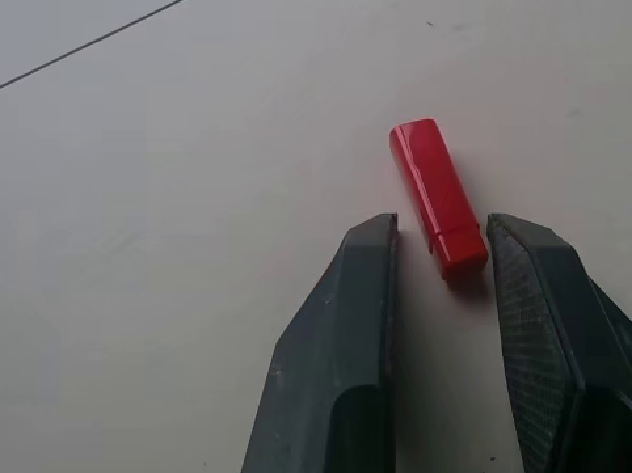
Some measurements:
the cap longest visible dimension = 33 mm.
